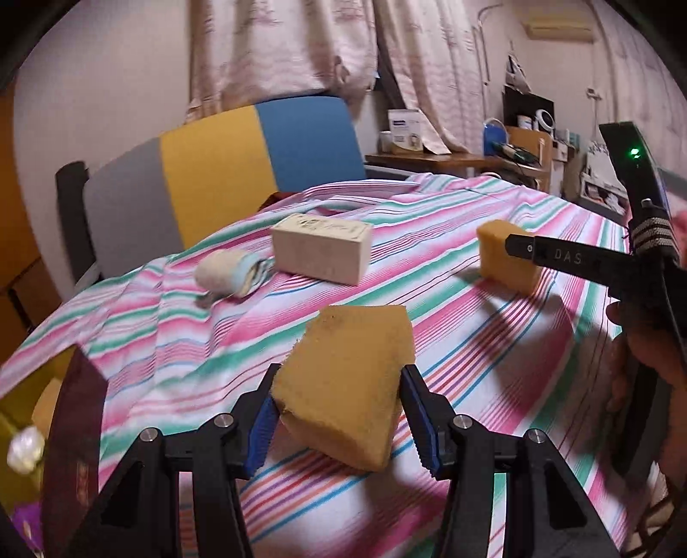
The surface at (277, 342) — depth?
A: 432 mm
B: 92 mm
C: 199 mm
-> C: 199 mm
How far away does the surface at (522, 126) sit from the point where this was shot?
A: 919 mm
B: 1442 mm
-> B: 1442 mm
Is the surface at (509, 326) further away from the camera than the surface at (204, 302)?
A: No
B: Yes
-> A: No
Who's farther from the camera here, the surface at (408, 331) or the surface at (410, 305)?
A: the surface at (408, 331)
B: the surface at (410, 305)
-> B: the surface at (410, 305)
